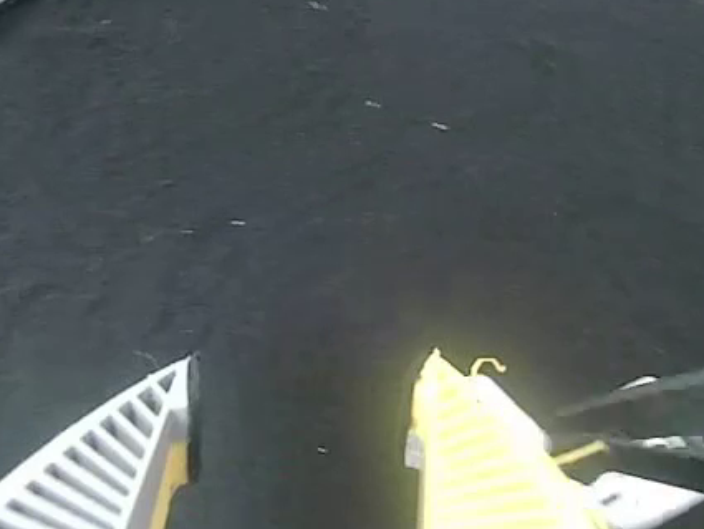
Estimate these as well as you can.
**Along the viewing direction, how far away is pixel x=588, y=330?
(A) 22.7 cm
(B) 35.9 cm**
(A)

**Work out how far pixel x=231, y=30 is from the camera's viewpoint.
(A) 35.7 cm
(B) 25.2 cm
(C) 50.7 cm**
(B)

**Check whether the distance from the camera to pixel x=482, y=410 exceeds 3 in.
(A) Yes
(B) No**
(A)

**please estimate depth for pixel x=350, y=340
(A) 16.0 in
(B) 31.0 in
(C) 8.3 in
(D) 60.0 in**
(C)

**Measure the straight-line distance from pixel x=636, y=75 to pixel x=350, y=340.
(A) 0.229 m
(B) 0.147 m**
(B)

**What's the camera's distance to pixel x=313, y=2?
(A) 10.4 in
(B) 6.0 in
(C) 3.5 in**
(A)

